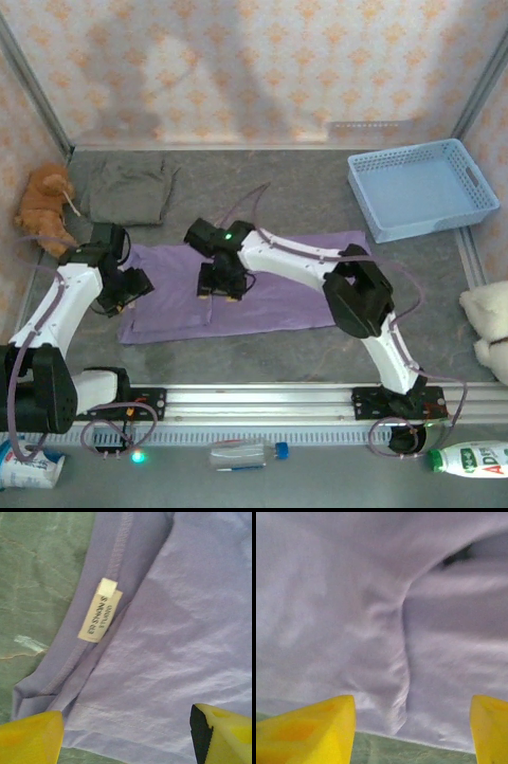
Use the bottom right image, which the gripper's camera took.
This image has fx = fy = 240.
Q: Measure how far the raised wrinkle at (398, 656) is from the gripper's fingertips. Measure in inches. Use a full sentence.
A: The raised wrinkle at (398, 656) sits 2.1 inches from the gripper's fingertips.
